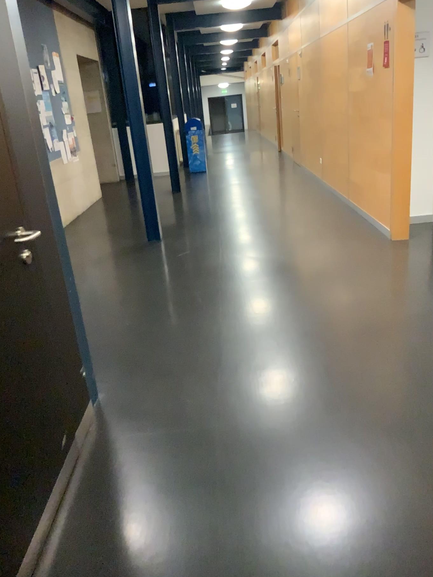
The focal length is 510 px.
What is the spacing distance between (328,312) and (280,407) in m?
1.13

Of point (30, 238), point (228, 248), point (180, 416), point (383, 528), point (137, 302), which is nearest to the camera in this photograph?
point (383, 528)

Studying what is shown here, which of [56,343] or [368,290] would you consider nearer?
[56,343]

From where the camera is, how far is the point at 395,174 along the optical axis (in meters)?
4.51

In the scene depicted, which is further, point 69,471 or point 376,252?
point 376,252

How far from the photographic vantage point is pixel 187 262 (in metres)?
4.67

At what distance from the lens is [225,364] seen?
9.43ft

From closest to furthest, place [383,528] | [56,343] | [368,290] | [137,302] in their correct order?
[383,528]
[56,343]
[368,290]
[137,302]

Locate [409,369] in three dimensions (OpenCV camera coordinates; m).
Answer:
(0.99, 0.42, 2.61)

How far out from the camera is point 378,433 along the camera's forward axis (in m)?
2.16

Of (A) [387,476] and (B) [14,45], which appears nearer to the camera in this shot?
(B) [14,45]

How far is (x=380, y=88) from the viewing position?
15.0 feet

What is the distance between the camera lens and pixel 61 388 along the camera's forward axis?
6.91 feet

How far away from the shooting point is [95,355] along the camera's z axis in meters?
3.10

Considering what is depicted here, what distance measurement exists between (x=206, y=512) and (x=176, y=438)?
18.6 inches

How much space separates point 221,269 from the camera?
4.40 m

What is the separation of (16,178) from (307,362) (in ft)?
5.77

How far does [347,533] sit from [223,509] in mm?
436

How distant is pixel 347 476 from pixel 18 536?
46.1 inches

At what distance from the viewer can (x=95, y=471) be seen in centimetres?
212

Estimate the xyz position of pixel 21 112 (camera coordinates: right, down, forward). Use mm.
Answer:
(-709, -640, 1835)

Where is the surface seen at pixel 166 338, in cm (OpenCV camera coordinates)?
(-32, 32, 326)

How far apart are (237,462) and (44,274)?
1090 millimetres
